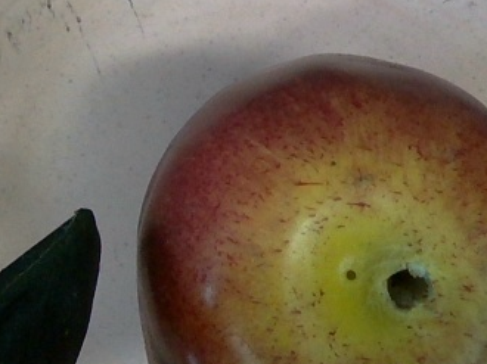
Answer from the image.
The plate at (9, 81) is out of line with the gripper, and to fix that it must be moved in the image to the right.
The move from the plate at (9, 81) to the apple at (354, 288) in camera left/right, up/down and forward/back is 3.3 inches to the right, 1.3 inches down and 3.0 inches back.
